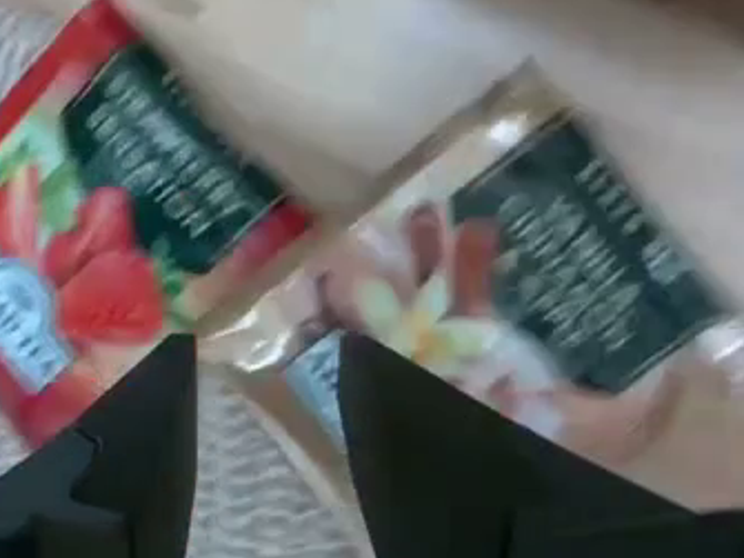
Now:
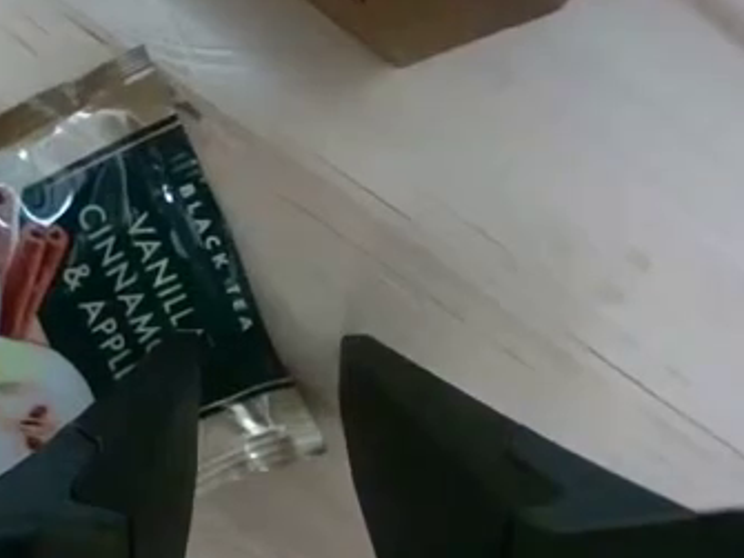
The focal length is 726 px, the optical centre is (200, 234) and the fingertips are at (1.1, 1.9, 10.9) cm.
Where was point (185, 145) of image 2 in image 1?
[581, 129]
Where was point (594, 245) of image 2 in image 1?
out of view
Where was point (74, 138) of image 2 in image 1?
[486, 145]
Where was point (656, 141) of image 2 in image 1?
out of view
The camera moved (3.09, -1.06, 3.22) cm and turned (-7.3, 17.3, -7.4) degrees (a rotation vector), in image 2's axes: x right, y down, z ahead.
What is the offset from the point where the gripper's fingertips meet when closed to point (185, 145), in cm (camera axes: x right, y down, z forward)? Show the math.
In image 1: (581, 129)
Lens distortion: small
Corrected for the turn = (581, 129) rotated by (7.3, -17.3, 7.4) degrees = (353, 81)
Parallax in x = 353 - 185 = 168 px
Pixels from centre = 353 - 200 = 153 px
Depth = (focal length * move right - pixels from centre * move ahead) / parallax = (726 * 3.09 - 153 * 3.22) / 168 = (2243.34 - 492.66) / 168 = 1750.68 / 168 = 10.4 cm
Right of the camera = (x - centre x) * depth / focal length = (185 - 200) * 10.4 / 726 = -0.2 cm
Down from the camera = (y - centre y) * depth / focal length = (145 - 234) * 10.4 / 726 = -1.3 cm
Offset = (right, down, depth) - fingertips = (-0.2, -1.3, 10.4) - (1.1, 1.9, 10.9) = (-1.3, -3.2, -0.5) cm
Between the fingers? no
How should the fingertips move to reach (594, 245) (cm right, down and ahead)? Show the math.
In image 1: out of view, so can't triangulate
Depth ~ 10.8 cm
Right of the camera = (x - centre x) * depth / focal length = (594 - 200) * 10.8 / 726 = 5.9 cm
Down from the camera = (y - centre y) * depth / focal length = (245 - 234) * 10.8 / 726 = 0.2 cm
Offset = (right, down, depth) - fingertips = (5.9, 0.2, 10.8) - (1.1, 1.9, 10.9) = (4.8, -1.7, -0.1) cm
Between the fingers? maybe
